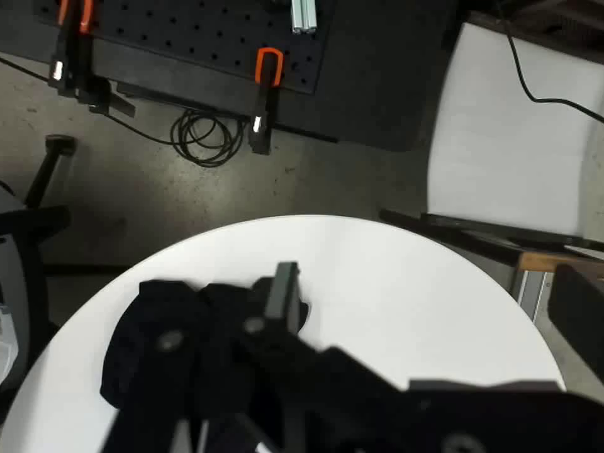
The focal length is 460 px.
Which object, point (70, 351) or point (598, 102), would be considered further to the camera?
point (598, 102)

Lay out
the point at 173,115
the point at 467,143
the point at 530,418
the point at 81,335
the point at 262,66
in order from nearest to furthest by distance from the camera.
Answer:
the point at 530,418
the point at 262,66
the point at 81,335
the point at 467,143
the point at 173,115

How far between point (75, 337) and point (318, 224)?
36.8 cm

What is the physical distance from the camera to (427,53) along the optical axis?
534 mm

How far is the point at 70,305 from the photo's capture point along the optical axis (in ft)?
4.515

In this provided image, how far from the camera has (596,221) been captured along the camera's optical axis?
147.9 centimetres

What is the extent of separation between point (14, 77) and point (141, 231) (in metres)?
0.524

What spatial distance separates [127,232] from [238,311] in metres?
0.874

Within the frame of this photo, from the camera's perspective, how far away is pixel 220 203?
1376 mm

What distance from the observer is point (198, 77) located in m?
0.536

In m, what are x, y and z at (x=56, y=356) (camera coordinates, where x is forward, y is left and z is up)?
(0.657, 0.335, -0.178)

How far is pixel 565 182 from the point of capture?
1027mm

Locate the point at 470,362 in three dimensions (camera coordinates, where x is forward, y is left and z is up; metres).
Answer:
(0.698, -0.262, -0.211)

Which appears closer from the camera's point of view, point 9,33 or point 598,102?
point 9,33

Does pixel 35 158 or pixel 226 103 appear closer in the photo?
pixel 226 103

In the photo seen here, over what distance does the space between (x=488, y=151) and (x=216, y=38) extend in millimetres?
696

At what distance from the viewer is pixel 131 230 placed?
54.11 inches

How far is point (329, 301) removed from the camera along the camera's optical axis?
67.9 centimetres

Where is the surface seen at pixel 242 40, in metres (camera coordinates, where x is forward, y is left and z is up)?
(0.522, 0.066, 0.208)

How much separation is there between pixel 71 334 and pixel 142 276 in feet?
0.402

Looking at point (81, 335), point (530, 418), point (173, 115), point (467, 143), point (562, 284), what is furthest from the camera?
point (173, 115)

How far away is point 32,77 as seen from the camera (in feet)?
4.309

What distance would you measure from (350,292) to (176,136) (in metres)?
0.869
